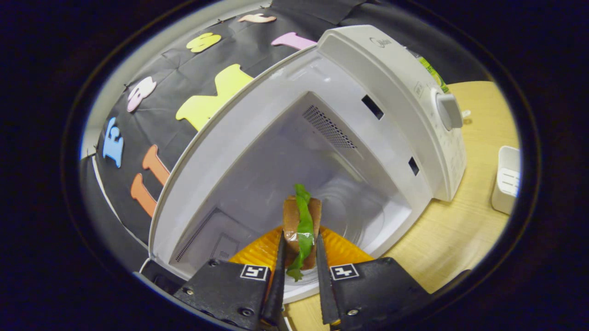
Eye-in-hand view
The surface at (414, 224) is farther from the camera than the food @ (302, 220) by 0.028 meters.
Looking at the surface at (397, 232) and the surface at (309, 71), the camera sits closer to the surface at (309, 71).
The distance from the camera to the surface at (404, 196) is 0.119 meters.
As the crow flies, the surface at (279, 140) to the food @ (302, 220) is 0.170 meters.
The surface at (279, 140) is at a depth of 0.246 meters.
The distance separating the surface at (309, 71) and the surface at (397, 232) is roughly 0.206 meters.
